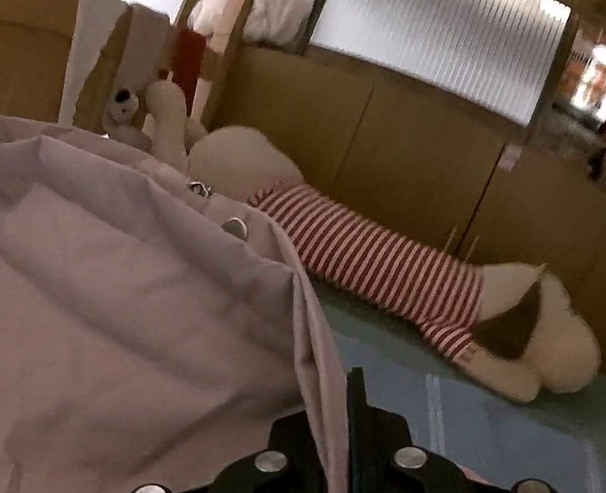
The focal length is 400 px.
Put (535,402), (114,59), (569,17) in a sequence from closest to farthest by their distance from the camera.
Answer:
(535,402) → (114,59) → (569,17)

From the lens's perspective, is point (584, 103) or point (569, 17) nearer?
point (569, 17)

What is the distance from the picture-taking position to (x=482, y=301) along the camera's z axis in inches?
28.60

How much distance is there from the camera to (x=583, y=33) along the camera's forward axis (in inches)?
38.67

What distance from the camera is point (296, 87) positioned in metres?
1.10

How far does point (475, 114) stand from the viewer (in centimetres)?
98.6

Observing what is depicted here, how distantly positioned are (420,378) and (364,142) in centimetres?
67.1

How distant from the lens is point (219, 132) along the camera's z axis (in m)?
0.94

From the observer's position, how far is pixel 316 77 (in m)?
1.07

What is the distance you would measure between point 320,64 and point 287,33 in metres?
0.17

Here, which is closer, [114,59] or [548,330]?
[548,330]

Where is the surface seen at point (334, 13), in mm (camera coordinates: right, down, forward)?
(82, -722, 1088)

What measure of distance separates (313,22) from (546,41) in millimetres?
700

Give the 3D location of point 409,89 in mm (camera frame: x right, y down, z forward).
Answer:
(283, -435, 1013)

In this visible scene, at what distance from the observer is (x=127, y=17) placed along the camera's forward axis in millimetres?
718

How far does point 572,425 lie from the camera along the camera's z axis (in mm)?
587

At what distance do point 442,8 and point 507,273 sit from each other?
791 mm

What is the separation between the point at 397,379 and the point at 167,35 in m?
0.91

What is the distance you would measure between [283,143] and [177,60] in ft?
1.28

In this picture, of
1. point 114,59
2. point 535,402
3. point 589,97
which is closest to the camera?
point 535,402

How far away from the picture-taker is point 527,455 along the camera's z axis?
0.46 m

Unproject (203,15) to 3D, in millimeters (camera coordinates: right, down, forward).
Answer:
(-334, -750, 1115)
